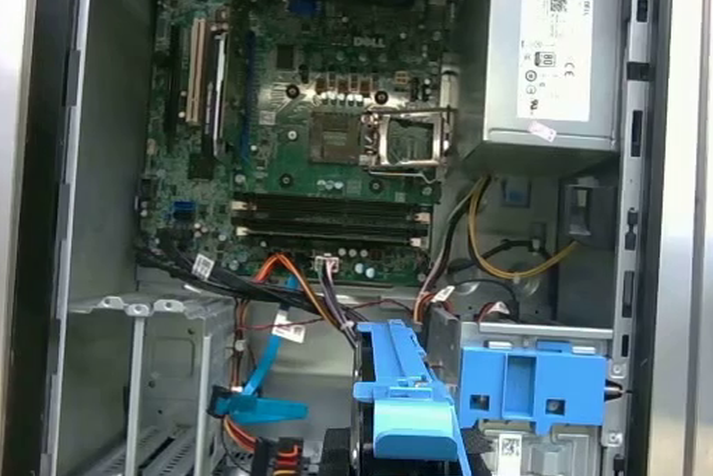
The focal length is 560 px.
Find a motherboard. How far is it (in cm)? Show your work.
Pixel: (301, 123)
Edge pixels: (148, 120), (446, 149)
Size in pixels = √((446 - 148)² + (149 - 120)²) = 299 px
Physical size ≈ 24.8 cm
Depth = focal length · physical size / size in pixels = 560 · 24.8 / 299 = 46.4 cm
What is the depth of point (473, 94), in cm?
36.6
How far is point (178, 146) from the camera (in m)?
0.461
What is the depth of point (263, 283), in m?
0.415
